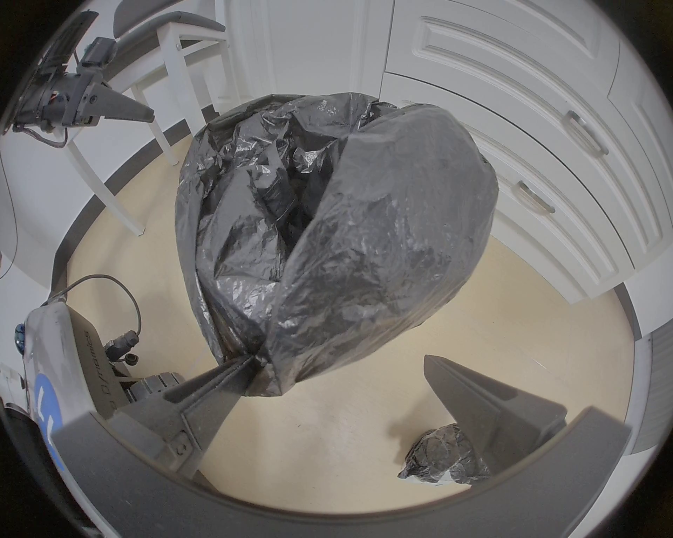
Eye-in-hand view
> Depth reading at point <439, 326>?
A: 165 millimeters
B: 92 millimeters
C: 298 millimeters
D: 51 millimeters
C
> What distance separates point <469, 290> from point <484, 304>?
A: 85 millimeters
B: 45 millimeters
C: 159 millimeters
D: 297 millimeters
B
> How far is point <391, 349> from me, looking through this camera?
A: 501 millimeters
B: 90 millimeters
C: 283 millimeters
D: 160 millimeters
C
> Determine the distance from point <439, 326> to point <391, 349>.
A: 102 millimeters
B: 213 millimeters
C: 442 millimeters
A
> What's the depth of point <352, 426> in this frame?
A: 380 millimeters
B: 227 millimeters
B
> How far from the camera would you say point <359, 372> is?
A: 266 millimeters
B: 163 millimeters
A
> Estimate the real-world distance between point <352, 426> and point <444, 423>.
A: 102 millimeters
B: 64 millimeters
C: 161 millimeters
D: 255 millimeters
C
> Depth reading at point <469, 290>?
A: 492 millimeters
B: 1098 millimeters
C: 735 millimeters
D: 329 millimeters
D
